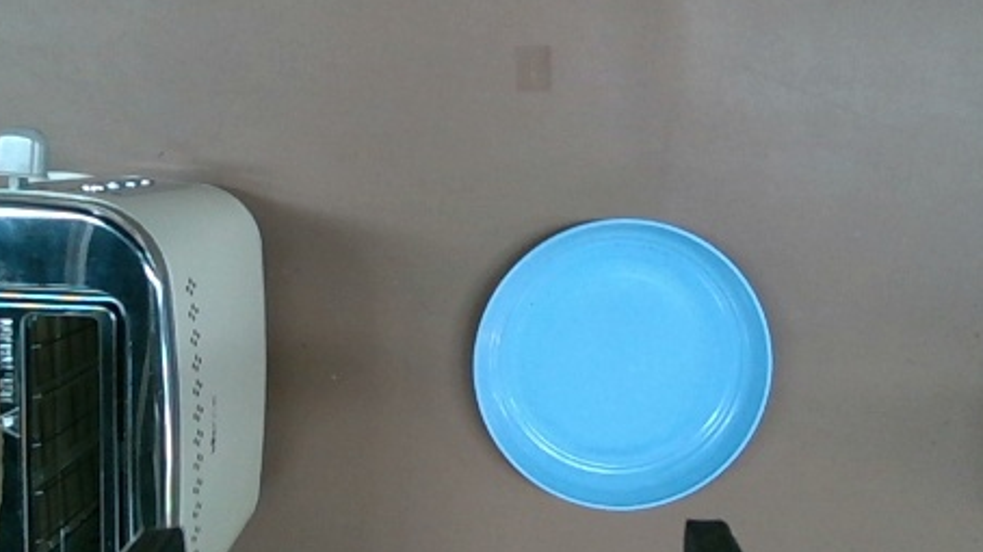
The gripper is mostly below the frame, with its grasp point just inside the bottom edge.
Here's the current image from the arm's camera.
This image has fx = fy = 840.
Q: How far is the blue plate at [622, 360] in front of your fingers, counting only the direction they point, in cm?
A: 40.6 centimeters or so.
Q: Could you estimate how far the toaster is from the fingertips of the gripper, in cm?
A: My estimate: 29.9 centimeters.
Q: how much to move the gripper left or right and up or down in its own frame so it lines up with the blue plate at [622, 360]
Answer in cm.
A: The gripper should go 9.7 centimeters to the right and 6.6 centimeters down.
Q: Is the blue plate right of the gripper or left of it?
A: Confirmed: right.
